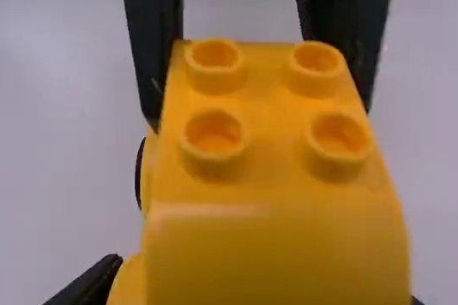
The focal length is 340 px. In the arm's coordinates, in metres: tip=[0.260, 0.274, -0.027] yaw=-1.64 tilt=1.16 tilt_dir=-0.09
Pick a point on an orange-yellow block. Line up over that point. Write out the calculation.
Orange-yellow block: pixel (277, 251)
Going straight down, the gripper lands at: (232, 271)
Offset right in the picture: about 0.003 m
Offset up in the picture: about -0.018 m (measured parallel to the ground, though from here the point appears above the landing spot)
Picture right, in the arm's axes = (cos(yaw), sin(yaw)) = (cos(-1.64), sin(-1.64)) = (-0.069, -0.998)
Picture up, in the arm's axes = (-sin(yaw), cos(yaw)) = (0.998, -0.069)
Move = offset right * picture right + offset up * picture up = 0.003 * (-0.069, -0.998) + (-0.018) * (0.998, -0.069) = (-0.018, -0.002) m
Target = tip + move = (0.260, 0.274) + (-0.018, -0.002) = (0.242, 0.272) m
Length of the move = sqrt((-0.018)^2 + (-0.002)^2) = 0.018 m
Lined up to begin with (within 0.02 m)? 0.018 < 0.02, so yes
